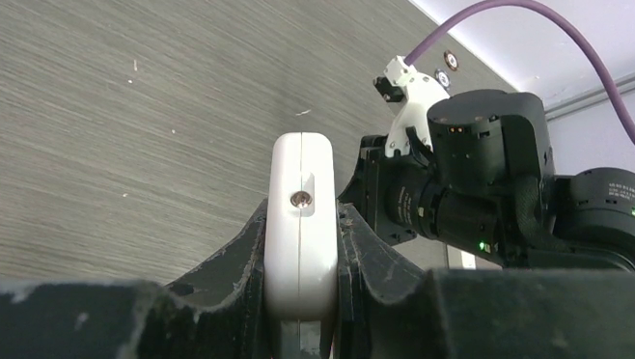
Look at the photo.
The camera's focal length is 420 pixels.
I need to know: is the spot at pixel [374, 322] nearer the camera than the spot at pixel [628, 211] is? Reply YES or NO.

YES

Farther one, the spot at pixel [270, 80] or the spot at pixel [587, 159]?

spot at pixel [587, 159]

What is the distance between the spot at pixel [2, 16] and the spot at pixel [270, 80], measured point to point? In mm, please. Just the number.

243

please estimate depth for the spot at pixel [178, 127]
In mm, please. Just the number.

376

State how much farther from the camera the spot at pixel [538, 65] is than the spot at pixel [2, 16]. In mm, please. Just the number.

568

